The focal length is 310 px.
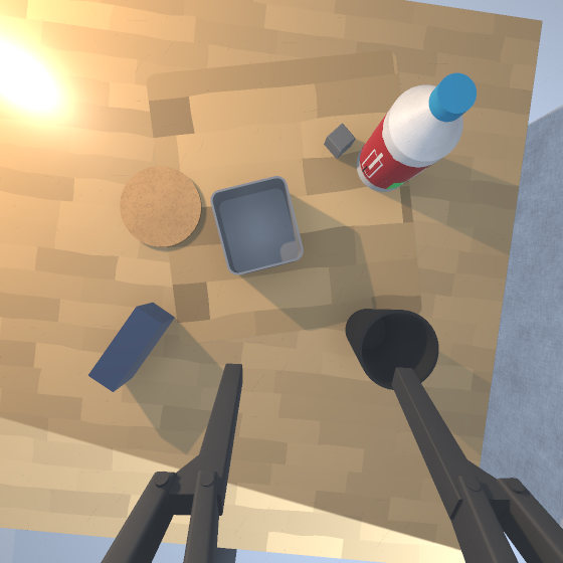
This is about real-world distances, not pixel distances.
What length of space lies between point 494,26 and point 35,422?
2.482ft

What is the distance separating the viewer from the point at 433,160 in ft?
0.909

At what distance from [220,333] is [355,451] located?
0.231 meters

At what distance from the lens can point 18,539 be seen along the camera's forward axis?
1.231 m

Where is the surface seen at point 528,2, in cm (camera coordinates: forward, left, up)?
(121.6, -98.4, 111.2)

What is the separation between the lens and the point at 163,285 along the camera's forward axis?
38.0cm

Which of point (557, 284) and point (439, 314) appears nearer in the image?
point (439, 314)

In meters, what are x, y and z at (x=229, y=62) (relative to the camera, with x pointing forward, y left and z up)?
(0.373, 0.063, 0.268)

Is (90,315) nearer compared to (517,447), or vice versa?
(90,315)

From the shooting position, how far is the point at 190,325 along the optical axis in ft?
1.254

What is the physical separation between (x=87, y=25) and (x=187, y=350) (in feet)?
1.350

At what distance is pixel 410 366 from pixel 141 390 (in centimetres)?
32.1

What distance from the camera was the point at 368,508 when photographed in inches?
15.61

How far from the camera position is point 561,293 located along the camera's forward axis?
0.514 metres

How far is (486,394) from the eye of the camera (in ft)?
1.299

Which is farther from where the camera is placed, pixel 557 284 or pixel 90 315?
pixel 557 284

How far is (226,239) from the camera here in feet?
1.225
